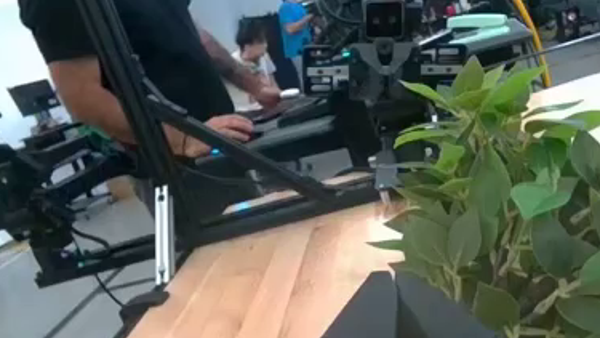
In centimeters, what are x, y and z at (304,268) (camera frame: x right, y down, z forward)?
(0.7, 11.8, 61.2)

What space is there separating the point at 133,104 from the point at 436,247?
0.591 m

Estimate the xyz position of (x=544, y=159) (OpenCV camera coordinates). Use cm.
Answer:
(13.1, -0.5, 26.5)

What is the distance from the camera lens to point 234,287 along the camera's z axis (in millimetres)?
629

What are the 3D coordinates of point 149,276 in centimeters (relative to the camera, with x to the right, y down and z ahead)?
(-22.0, 16.0, 78.3)

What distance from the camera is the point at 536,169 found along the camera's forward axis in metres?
0.263

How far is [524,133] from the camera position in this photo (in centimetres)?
27.9

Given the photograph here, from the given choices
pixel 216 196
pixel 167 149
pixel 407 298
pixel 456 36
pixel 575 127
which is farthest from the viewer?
pixel 456 36

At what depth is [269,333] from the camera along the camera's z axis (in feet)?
1.623

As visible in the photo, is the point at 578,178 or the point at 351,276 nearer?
the point at 578,178

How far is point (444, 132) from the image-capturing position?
0.973 ft

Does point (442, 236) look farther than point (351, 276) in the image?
No

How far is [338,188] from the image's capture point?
2.607ft

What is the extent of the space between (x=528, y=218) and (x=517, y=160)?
6.7 centimetres

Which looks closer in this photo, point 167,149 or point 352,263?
point 352,263

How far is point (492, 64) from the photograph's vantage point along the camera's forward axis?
3.220 ft

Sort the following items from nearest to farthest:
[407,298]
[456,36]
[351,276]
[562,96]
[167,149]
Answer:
1. [407,298]
2. [562,96]
3. [351,276]
4. [167,149]
5. [456,36]

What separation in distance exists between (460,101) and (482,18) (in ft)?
2.752

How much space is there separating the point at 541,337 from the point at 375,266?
33.2 centimetres

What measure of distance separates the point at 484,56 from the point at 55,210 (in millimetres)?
806

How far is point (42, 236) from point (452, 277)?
2.524 feet

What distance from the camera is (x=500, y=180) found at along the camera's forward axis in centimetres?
26.3

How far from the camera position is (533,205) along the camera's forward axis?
0.710 ft
